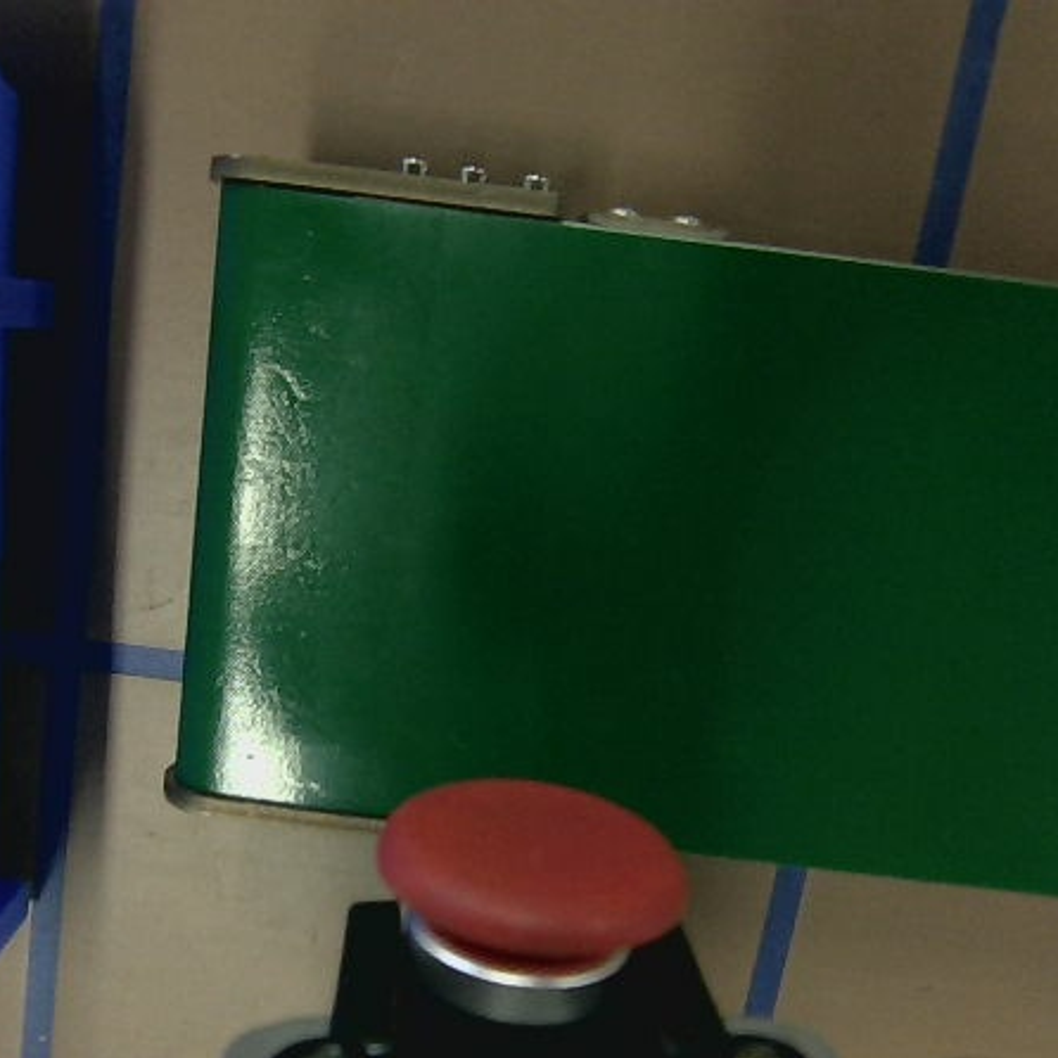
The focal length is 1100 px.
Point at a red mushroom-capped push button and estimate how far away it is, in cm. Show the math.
Location: (525, 871)
Edges: (380, 842), (685, 903)
Size in pixels = sqrt((685 - 380)**2 + (903 - 842)**2) = 311 px
Real size ~ 3.6 cm
Distance = focal length * real size / size in pixels = 1100 * 3.6 / 311 = 12.7 cm
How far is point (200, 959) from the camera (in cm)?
36.9
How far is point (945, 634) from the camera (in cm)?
26.9
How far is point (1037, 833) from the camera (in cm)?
27.8
